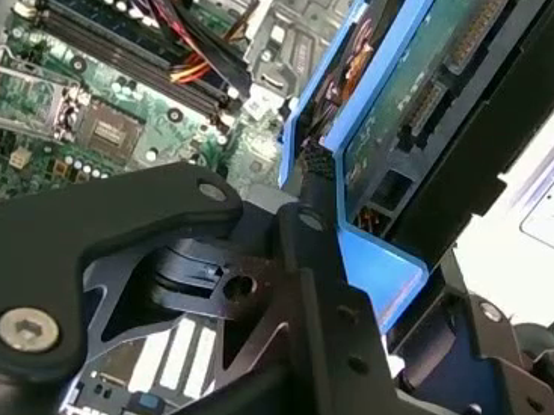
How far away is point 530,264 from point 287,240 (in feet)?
1.520

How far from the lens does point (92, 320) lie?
0.096 meters

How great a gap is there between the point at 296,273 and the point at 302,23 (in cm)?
34.8

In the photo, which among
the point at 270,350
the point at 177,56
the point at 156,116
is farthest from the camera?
the point at 156,116

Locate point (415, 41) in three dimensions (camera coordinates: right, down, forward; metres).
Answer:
(0.031, -0.037, 0.135)

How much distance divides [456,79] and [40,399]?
3.65 inches

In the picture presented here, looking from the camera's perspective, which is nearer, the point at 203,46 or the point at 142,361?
the point at 203,46

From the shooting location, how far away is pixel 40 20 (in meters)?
0.420

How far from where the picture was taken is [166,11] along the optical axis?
0.368 metres

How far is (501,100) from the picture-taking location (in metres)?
0.115

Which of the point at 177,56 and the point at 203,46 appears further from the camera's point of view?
the point at 177,56

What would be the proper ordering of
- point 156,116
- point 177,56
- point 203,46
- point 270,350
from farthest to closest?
1. point 156,116
2. point 177,56
3. point 203,46
4. point 270,350

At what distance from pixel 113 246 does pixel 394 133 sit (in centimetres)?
6.7

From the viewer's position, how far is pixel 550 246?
49.4cm

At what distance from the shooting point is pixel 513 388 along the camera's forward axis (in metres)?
0.090

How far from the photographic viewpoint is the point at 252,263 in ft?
0.364

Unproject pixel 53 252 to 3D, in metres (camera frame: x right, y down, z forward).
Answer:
(-0.029, 0.006, 0.079)

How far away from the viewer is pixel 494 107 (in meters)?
0.116

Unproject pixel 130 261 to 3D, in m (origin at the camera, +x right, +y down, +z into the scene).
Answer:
(-0.022, 0.008, 0.094)

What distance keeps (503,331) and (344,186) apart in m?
0.051

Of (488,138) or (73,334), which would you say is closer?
(73,334)

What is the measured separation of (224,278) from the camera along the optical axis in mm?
112
